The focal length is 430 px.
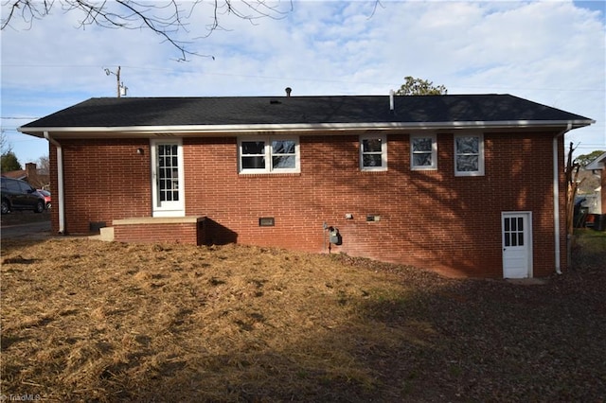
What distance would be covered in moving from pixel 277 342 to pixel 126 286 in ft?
10.2

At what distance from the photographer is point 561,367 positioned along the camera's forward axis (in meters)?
5.64

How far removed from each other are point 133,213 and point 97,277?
496cm

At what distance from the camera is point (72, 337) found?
4.55 metres

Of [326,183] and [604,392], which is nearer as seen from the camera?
[604,392]

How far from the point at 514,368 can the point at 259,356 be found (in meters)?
3.23

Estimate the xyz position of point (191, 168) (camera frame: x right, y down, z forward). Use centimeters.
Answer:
(-307, -90, 1198)

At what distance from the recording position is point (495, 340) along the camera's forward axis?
6.51 metres

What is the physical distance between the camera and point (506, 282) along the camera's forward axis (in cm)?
1212

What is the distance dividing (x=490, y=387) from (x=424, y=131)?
866 cm

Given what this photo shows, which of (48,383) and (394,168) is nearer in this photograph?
(48,383)

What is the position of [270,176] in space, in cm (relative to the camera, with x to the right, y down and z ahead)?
(-91, -70, 1207)

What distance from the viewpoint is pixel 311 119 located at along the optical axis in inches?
474

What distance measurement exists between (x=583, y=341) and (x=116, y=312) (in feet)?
23.6

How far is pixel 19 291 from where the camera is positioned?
6.21 metres

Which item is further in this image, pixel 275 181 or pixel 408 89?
pixel 408 89

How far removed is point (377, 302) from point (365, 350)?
2321mm

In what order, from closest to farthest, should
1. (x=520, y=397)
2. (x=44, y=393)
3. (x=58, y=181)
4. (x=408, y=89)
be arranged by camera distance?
(x=44, y=393) < (x=520, y=397) < (x=58, y=181) < (x=408, y=89)

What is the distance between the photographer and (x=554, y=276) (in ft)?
41.4

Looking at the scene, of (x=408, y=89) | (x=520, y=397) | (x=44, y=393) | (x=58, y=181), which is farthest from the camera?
(x=408, y=89)

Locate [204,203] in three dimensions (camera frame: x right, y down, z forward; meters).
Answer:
(-2.73, 0.07, 11.97)

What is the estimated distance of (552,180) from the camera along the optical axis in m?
12.6

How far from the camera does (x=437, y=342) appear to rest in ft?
19.4
